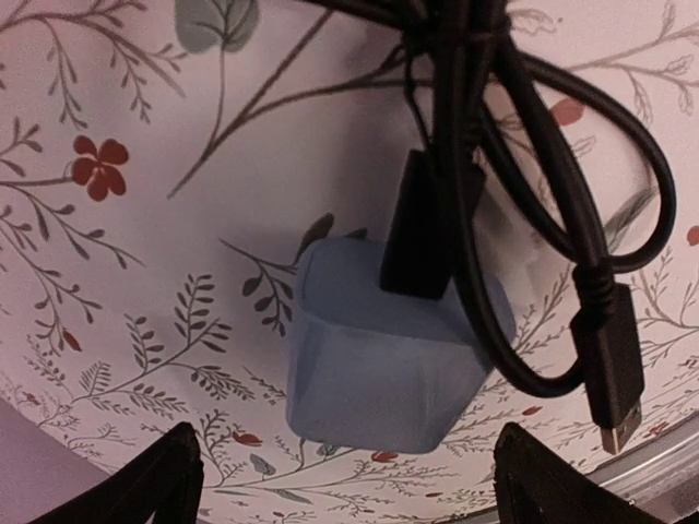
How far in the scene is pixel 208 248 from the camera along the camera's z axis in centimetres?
8.5

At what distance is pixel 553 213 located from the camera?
0.074m

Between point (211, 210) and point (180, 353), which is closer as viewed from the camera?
point (211, 210)

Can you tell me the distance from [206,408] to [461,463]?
109 mm

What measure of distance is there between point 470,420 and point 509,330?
7.4cm

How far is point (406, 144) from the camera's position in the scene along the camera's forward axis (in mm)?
68

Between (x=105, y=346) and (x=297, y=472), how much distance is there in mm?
101

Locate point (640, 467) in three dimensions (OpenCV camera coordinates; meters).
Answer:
(0.188, 0.134, 0.159)

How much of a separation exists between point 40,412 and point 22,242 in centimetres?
14.9

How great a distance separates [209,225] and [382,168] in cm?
4.1

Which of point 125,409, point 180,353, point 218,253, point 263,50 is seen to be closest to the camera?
point 263,50

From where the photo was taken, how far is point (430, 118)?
0.213 ft

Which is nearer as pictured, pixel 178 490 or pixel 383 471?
pixel 178 490

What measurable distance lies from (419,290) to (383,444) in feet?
0.131

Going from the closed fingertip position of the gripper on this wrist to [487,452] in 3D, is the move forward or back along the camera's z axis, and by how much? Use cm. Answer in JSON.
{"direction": "forward", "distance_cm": 4.2}

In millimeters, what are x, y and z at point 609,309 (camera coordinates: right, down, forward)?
(45, 9, 52)

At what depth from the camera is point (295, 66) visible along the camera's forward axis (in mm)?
61

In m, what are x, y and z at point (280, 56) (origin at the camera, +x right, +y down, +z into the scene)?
(-0.012, -0.036, 0.060)

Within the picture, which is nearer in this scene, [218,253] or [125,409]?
[218,253]

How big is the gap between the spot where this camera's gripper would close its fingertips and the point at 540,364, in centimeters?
6.3

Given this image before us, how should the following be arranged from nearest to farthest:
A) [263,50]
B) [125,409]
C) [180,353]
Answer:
1. [263,50]
2. [180,353]
3. [125,409]

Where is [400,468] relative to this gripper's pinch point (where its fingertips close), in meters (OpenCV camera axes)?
(0.023, 0.040, 0.052)

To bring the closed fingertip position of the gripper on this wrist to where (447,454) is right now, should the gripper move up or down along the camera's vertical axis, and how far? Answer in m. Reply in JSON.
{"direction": "down", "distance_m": 0.029}

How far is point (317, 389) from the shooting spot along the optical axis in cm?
6.9

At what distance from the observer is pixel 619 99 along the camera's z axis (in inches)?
2.28

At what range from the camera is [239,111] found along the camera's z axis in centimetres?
6.6

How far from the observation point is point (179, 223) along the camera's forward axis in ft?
0.267
